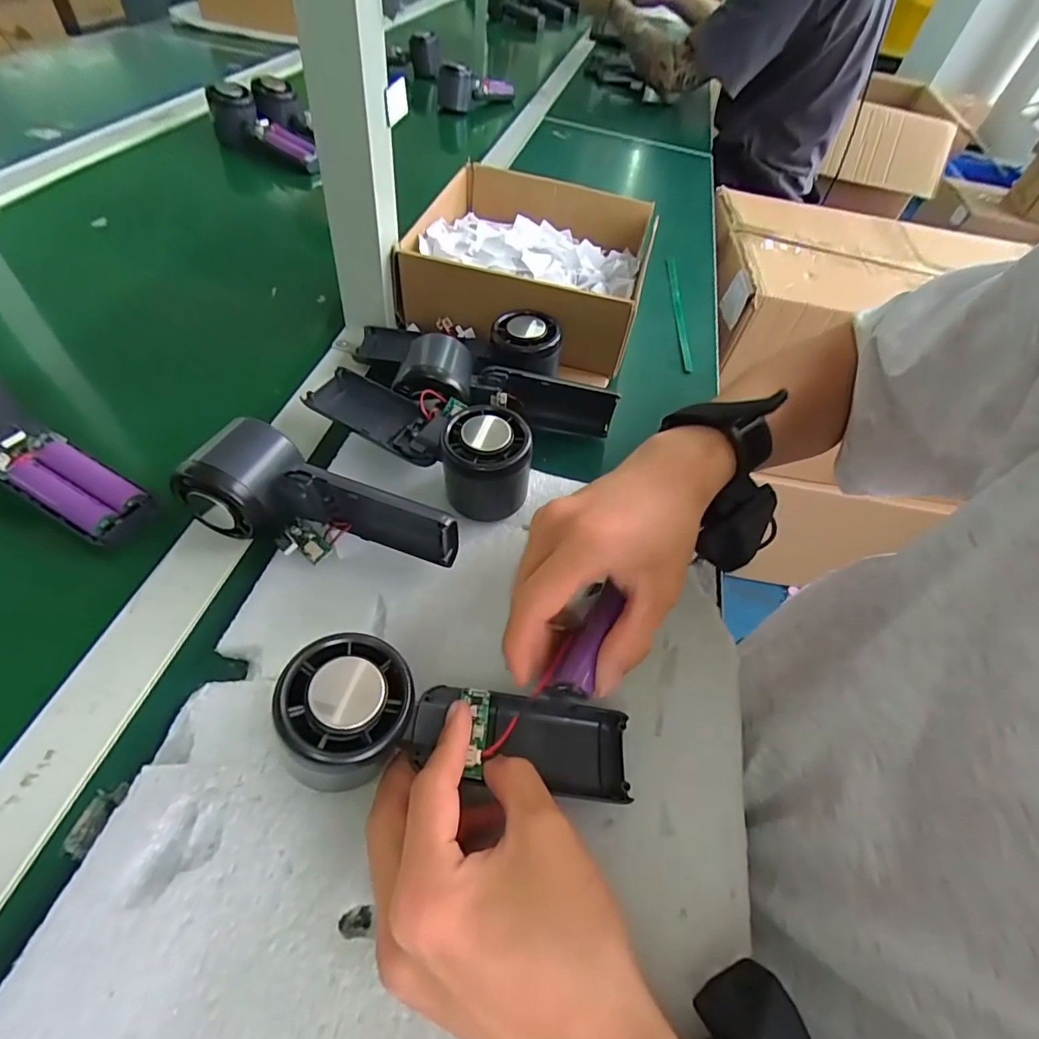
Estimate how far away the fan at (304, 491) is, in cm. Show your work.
Endpoints: (202, 445), (448, 567)
Actual size ≈ 16.3 cm
Apparent size = √((448 − 202)² + (567 − 445)²) = 275 px
Focal length ≈ 520 px
Distance = focal length × actual size ÷ apparent size = 520 × 16.3 ÷ 275 = 30.8 cm
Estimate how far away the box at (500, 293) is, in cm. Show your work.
Endpoints: (397, 242), (639, 303)
Actual size ≈ 24.3 cm
Apparent size = √((639 − 397)² + (303 − 242)²) = 250 px
Distance = focal length × actual size ÷ apparent size = 520 × 24.3 ÷ 250 = 50.5 cm
